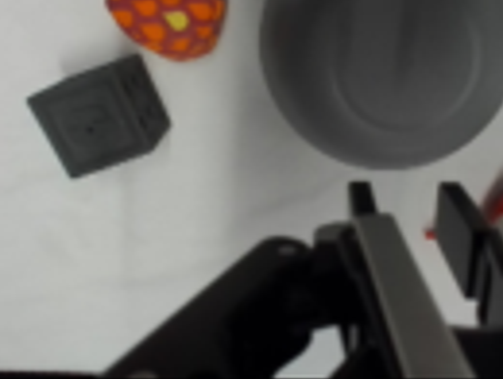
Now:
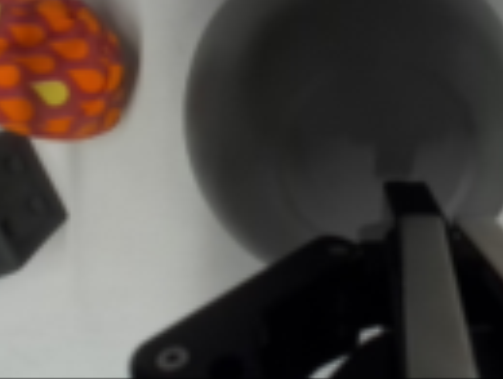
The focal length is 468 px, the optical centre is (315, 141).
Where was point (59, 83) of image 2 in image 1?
[182, 13]
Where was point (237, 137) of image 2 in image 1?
[309, 49]
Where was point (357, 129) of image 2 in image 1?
[395, 39]
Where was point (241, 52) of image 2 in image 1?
out of view
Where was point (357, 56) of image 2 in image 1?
out of view
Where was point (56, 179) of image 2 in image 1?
[163, 96]
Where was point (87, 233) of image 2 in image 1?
[185, 138]
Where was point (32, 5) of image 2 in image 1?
out of view
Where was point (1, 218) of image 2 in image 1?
[139, 114]
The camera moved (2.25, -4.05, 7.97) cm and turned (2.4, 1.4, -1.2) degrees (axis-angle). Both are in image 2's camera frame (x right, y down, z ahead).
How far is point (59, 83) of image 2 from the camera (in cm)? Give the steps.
Same point in image 1: (182, 13)
Lens distortion: small
Without the rotation = (182, 13) rotated by (-2.4, -1.4, 1.2) degrees = (174, 30)
Parallax in x = 174 − 59 = 115 px
Pixels from centre = 174 − 315 = -141 px
Depth = (focal length × move right − pixels from centre × move ahead) / parallax = (468 × 2.25 − (-141) × 7.97) / 115 = (1053 − (-1123.77)) / 115 = 2176.77 / 115 = 18.9 cm
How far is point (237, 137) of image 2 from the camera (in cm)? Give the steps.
Same point in image 1: (309, 49)
Lens distortion: small
Without the rotation = (309, 49) rotated by (-2.4, -1.4, 1.2) degrees = (299, 69)
Parallax in y = 69 − 137 = -68 px
Pixels from centre = 69 − 141 = -72 px
Depth = (focal length × move down − pixels from centre × move ahead) / parallax = (468 × (-4.05) − (-72) × 7.97) / (-68) = (-1895.4 − (-573.84)) / (-68) = -1321.56 / (-68) = 19.4 cm
